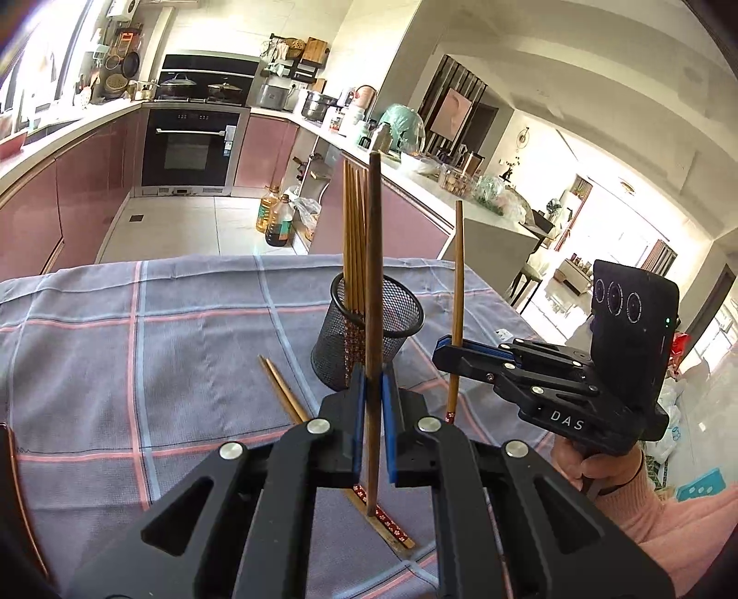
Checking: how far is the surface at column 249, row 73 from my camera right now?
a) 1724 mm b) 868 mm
a)
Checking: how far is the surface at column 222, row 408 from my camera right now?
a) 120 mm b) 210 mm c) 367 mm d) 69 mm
b)
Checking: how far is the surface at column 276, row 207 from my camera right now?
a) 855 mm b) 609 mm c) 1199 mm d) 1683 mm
d)
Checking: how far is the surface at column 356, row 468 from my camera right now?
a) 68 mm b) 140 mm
a)
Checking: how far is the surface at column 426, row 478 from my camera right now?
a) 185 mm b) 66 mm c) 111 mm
b)
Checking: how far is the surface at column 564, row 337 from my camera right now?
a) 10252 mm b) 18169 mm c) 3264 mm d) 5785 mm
c)
